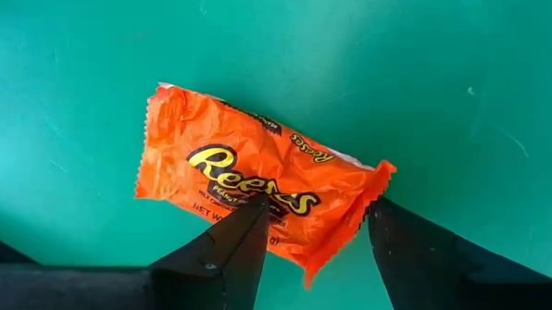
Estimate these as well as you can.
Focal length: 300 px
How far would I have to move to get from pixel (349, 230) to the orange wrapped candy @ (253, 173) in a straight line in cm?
3.8
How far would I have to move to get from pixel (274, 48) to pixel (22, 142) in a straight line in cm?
14.3
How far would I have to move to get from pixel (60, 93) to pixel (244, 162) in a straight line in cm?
9.9
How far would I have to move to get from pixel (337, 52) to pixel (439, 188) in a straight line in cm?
5.4
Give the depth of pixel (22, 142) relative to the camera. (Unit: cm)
15.5
